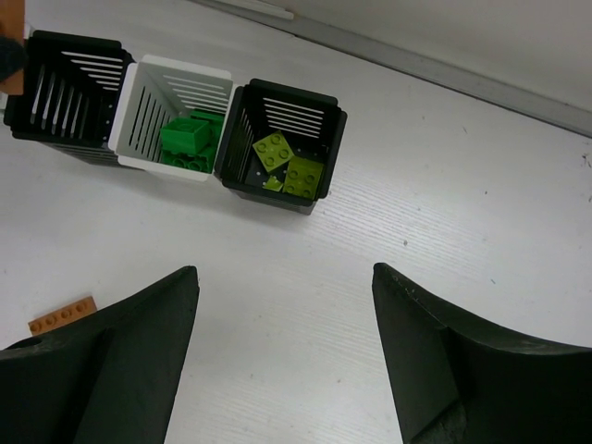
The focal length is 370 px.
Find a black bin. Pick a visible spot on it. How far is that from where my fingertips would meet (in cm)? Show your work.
Where the fingertips would meet: at (285, 271), depth ≈ 14.9 cm
Black bin: at (309, 117), depth ≈ 31.0 cm
Forward = object depth − fingertip depth = 31.0 − 14.9 = 16.1 cm
Right of the fingertips ≈ 1.5 cm
Down from the fingertips ≈ -11.0 cm
Distance = √(forward² + right² + down²) = √(16.1² + 1.5² + (-11.0)²) = 19.6 cm
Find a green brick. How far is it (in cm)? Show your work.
Location: (274, 152)
Opposite edges: (266, 138), (281, 165)
Size in pixels = √((281 − 266)² + (165 − 138)²) = 31 px
Real size ≈ 3.0 cm
Depth = focal length × real size ÷ size in pixels = 370 × 3.0 ÷ 31 = 35.8 cm
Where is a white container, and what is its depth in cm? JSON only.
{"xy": [163, 90], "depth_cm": 32.2}
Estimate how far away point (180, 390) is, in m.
0.362
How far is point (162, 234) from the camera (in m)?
0.372
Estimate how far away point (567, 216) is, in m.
0.377
